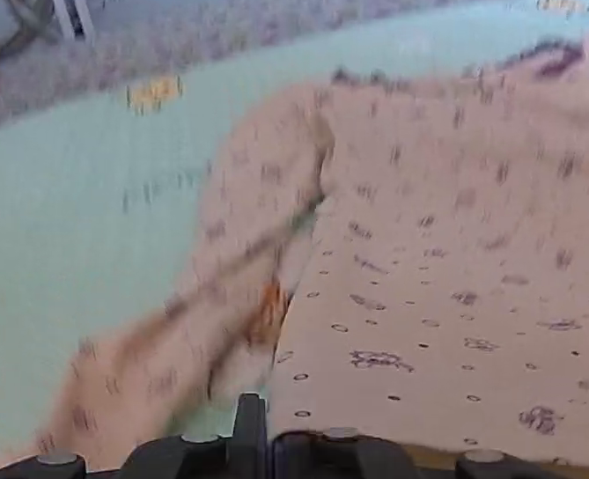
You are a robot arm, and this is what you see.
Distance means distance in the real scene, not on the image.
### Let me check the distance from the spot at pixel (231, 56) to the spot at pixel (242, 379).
~58.7 cm.

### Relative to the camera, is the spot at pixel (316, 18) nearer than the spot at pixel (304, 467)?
No.

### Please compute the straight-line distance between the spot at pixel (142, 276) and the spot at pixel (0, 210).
~24.2 cm.

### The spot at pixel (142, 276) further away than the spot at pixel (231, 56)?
No.

